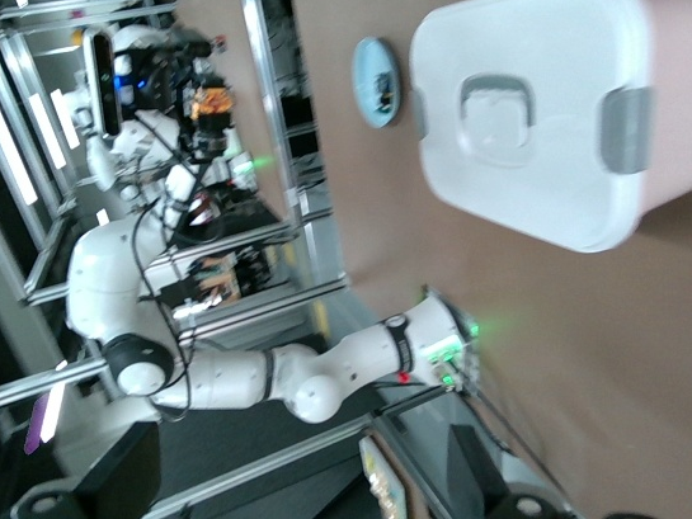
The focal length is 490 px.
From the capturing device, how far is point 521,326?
853 mm

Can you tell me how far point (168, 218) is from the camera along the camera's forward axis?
2.367ft

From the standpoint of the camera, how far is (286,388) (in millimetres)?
990

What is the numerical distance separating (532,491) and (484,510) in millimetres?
969

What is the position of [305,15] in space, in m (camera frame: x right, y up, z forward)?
(-0.113, 0.673, 1.347)

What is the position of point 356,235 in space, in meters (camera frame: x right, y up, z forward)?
(0.030, 0.073, 1.500)

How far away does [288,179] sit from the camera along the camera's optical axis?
7.387 ft

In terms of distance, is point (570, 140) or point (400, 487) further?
point (400, 487)

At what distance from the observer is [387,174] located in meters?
1.17

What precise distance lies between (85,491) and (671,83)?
46.6 centimetres

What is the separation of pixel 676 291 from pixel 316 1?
3.528 ft

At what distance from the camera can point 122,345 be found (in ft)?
2.63

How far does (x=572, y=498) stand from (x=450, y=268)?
1.541 ft

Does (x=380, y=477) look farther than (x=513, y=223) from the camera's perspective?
Yes

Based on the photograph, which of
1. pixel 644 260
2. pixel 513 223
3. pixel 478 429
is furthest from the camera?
pixel 478 429

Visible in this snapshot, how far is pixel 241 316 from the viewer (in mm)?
1626

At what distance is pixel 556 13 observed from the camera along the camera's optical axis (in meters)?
0.40
